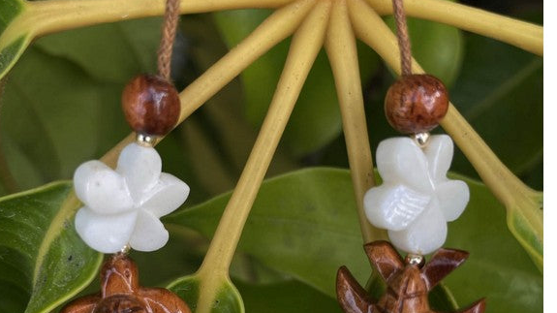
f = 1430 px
Operator: Can you estimate how wide the white flower petal located at (393,205) actually is? Reply in plain English.
Robot: 8 mm wide.
Operator: Planning a pinch grasp on the dark brown wood bead located at (416,103): how wide is it? Reply in plain English.
Robot: That'd be about 10 mm.
Operator: How far is it from the white flower petal located at (393,205) over to the yellow plant stem located at (152,7)? Reply in plain English.
Robot: That's roughly 56 mm.
Operator: Is it the white flower petal located at (393,205) or the glossy green leaf located at (332,240) that's farther from the camera? Reply in plain English.
Robot: Probably the glossy green leaf.
Operator: How far into the scene is the yellow plant stem located at (152,7), counting from the camera? Reply in plain English.
Robot: 250 mm.
Operator: Camera-to-dark brown wood bead located at (416,103) range? Reply in plain English.
Robot: It's about 236 mm away.
